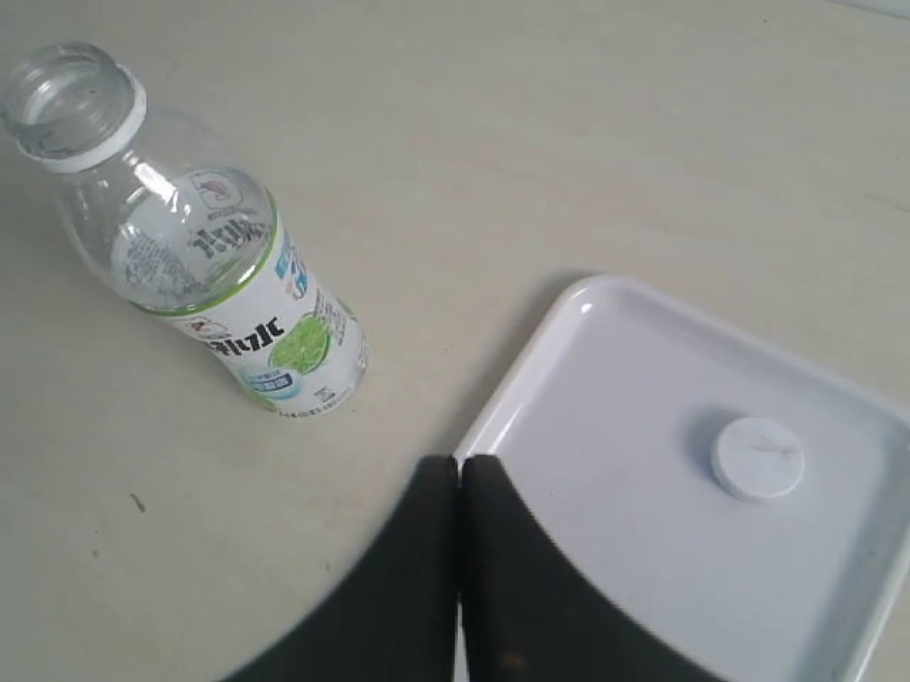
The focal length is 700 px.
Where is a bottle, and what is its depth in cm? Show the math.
Pixel: (165, 216)
Endpoints: (119, 295), (244, 170)
Apparent span = √((244 − 119)² + (295 − 170)²) = 177 px
True span ≈ 6.6 cm
Distance from the camera = focal length × true span / apparent span = 700 × 6.6 / 177 = 26.1 cm
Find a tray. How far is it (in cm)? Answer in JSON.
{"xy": [775, 590], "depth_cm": 31.8}
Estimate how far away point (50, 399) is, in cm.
42.5
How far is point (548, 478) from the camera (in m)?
0.358
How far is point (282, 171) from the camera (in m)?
0.479
